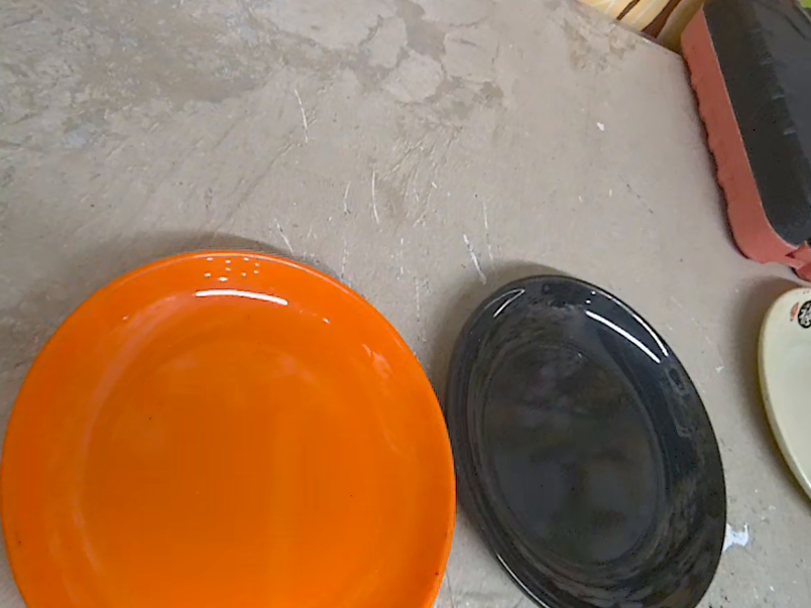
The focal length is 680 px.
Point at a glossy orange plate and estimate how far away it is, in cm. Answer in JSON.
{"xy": [226, 461], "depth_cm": 23.4}
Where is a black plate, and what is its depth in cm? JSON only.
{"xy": [575, 414], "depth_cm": 30.4}
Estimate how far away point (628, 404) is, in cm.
31.8
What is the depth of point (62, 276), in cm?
23.9
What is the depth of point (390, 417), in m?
0.263
